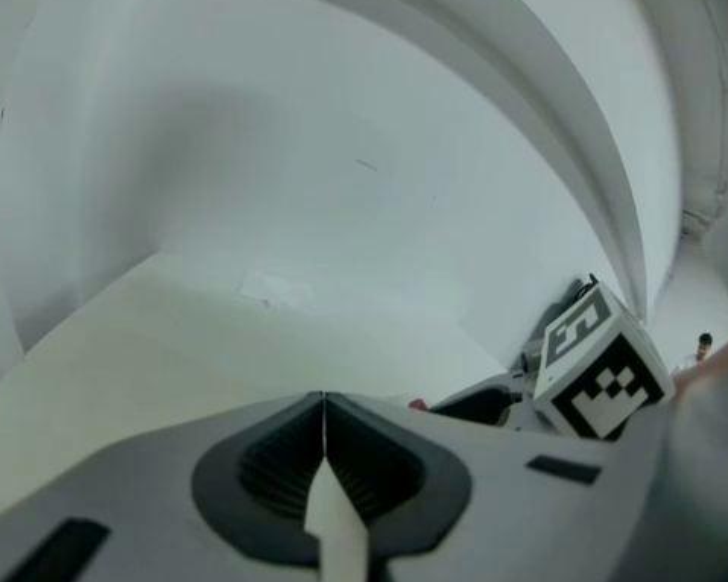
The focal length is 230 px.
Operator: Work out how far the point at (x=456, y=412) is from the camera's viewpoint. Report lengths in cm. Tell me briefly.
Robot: From the lens, the point at (x=456, y=412) is about 21.8 cm away.
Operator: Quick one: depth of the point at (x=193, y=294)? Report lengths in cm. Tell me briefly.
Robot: The point at (x=193, y=294) has a depth from the camera of 28.6 cm.
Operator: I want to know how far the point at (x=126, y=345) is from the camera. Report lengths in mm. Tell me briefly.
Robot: The z-distance from the camera to the point at (x=126, y=345) is 157 mm.
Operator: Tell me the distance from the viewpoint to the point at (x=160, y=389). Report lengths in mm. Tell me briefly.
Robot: The camera sees the point at (x=160, y=389) at a depth of 148 mm.
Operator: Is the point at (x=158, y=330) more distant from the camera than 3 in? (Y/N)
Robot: Y.
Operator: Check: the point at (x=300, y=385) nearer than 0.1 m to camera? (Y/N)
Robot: N.
